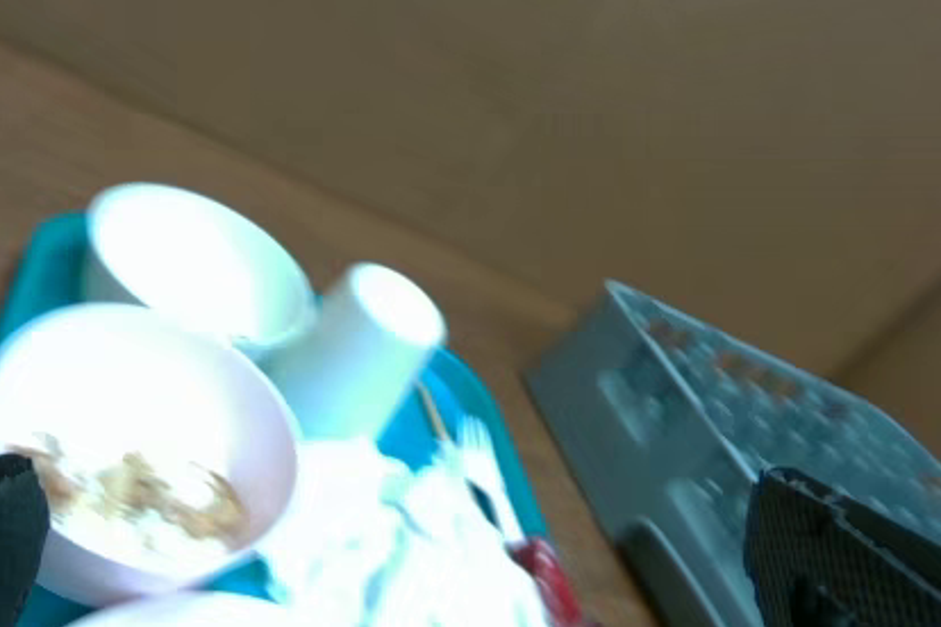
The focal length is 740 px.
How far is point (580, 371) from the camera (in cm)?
55.5
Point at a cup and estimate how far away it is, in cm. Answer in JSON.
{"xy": [346, 369], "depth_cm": 35.8}
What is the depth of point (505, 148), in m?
0.683
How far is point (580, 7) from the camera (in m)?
0.619
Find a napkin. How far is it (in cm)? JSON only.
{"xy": [387, 562], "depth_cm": 30.9}
